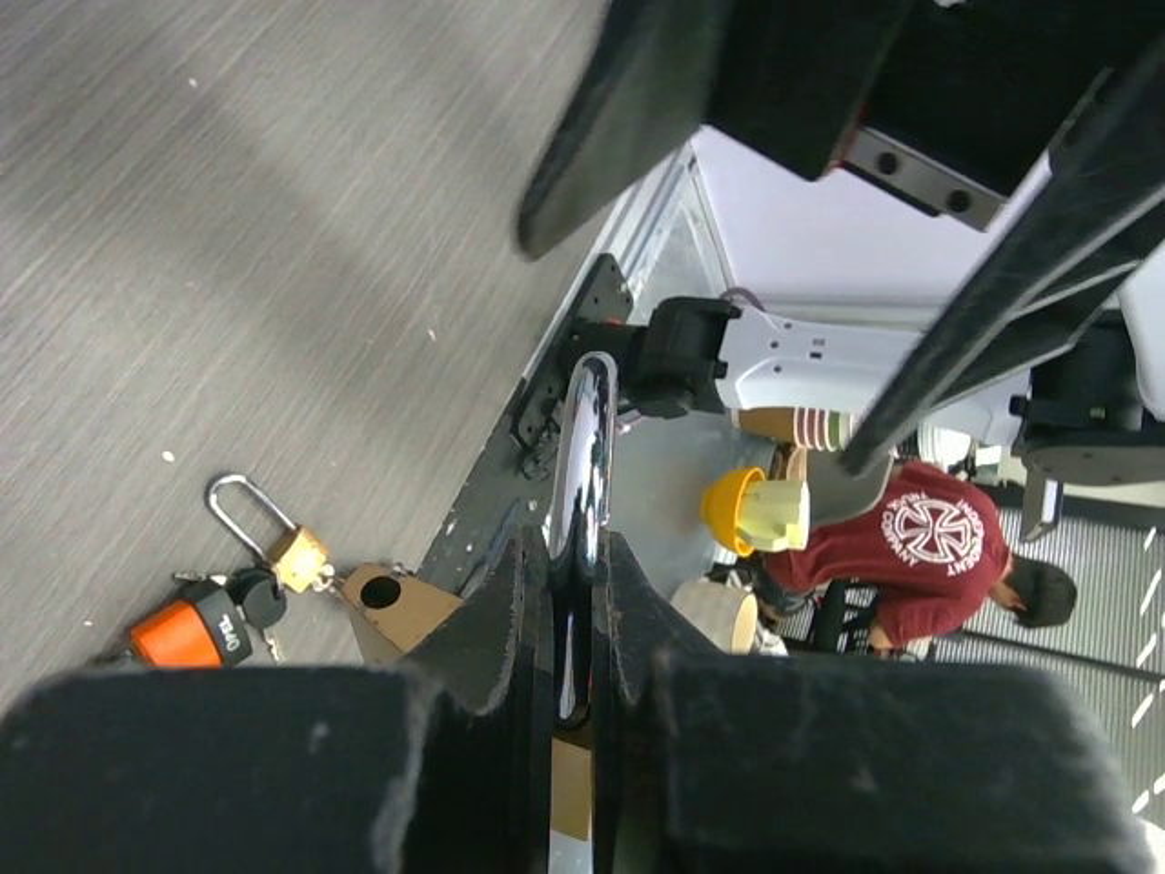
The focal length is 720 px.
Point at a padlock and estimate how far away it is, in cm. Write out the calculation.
Pixel: (297, 556)
Edge pixels: (248, 548), (283, 513)
Size in the image = √((283 - 248)² + (548 - 513)²) = 49 px
True size ≈ 2.6 cm
Distance from the camera = focal length · true size / size in the image = 720 · 2.6 / 49 = 38.2 cm
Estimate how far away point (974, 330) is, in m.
0.124
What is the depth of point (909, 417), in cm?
13.0
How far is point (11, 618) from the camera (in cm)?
29.1
